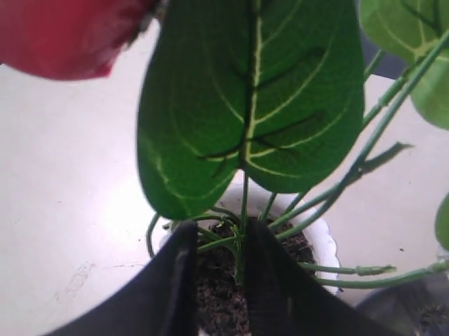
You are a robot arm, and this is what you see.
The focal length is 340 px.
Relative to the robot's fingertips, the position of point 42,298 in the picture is lower.
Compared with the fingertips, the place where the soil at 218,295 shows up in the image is lower.
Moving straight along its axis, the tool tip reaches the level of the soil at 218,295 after 101 mm.
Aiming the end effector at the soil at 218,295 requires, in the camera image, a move down.
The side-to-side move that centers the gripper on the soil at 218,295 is 2 mm to the left.
